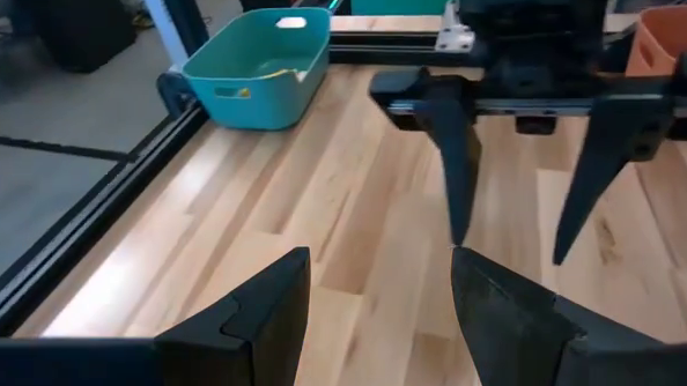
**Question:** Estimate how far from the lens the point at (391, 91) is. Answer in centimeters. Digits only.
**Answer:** 21.5

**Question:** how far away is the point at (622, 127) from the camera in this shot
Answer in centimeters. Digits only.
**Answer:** 15.8

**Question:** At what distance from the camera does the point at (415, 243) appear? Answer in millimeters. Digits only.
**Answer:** 324

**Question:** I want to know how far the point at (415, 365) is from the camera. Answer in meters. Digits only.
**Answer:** 0.252

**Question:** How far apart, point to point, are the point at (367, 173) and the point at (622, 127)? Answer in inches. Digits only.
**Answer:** 10.1

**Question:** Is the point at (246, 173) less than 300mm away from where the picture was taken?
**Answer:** no

